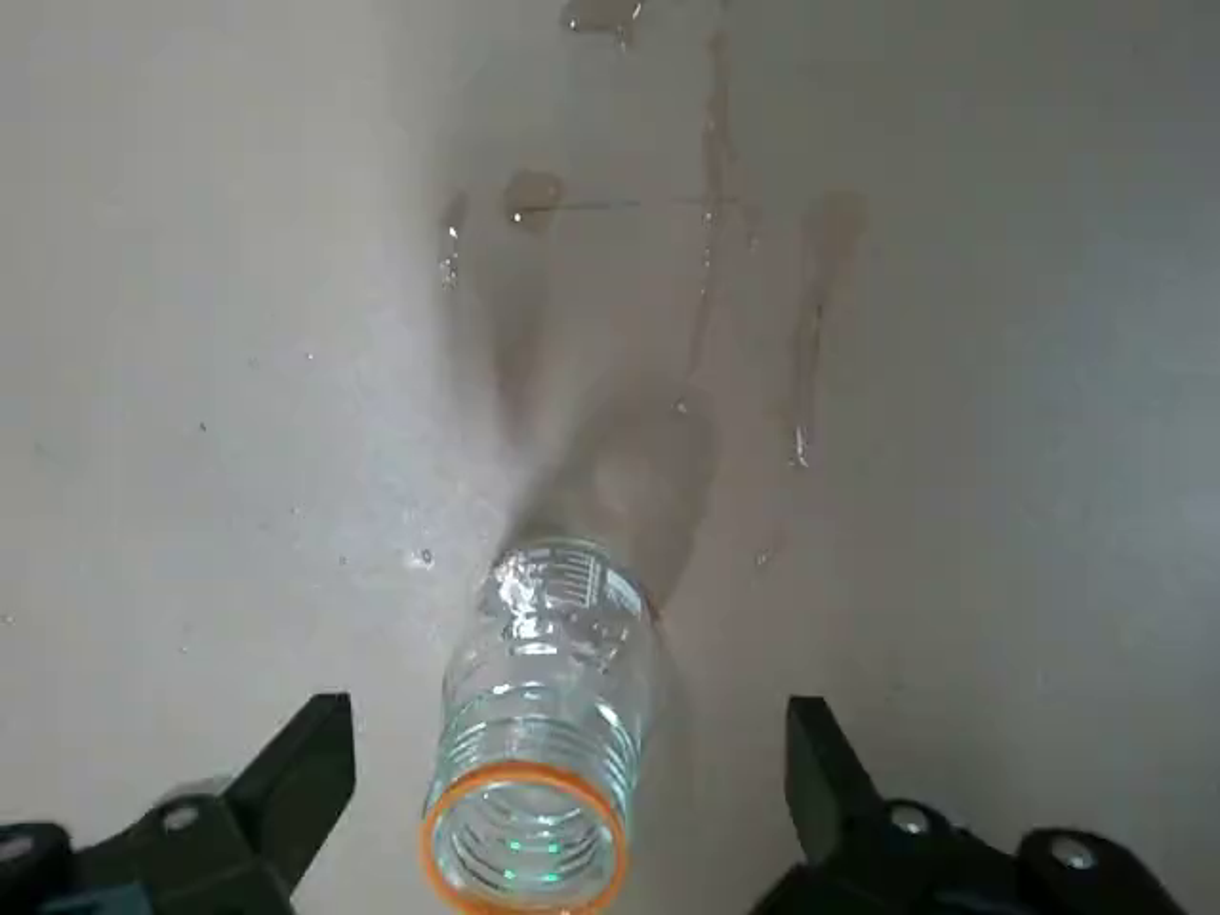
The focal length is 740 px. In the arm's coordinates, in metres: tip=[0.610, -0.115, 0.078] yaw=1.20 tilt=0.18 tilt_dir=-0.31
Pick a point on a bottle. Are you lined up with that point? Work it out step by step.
Bottle: at (544, 763)
Where the gripper would land: (587, 558)
Error right in the picture: about -0.006 m
Error up in the picture: about -0.008 m
Picture right, in the arm's axes = (cos(yaw), sin(yaw)) = (cos(1.20), sin(1.20)) = (0.362, 0.932)
Picture up, in the arm's axes = (-sin(yaw), cos(yaw)) = (-0.932, 0.362)
Move = error right * picture right + error up * picture up = -0.006 * (0.362, 0.932) + (-0.008) * (-0.932, 0.362) = (0.005, -0.008) m
Goal = tip + move = (0.610, -0.115) + (0.005, -0.008) = (0.615, -0.123) m
Distance to move = sqrt(0.005^2 + (-0.008)^2) = 0.009 m
Lined up (within 0.02 m)? 0.009 < 0.02, so yes
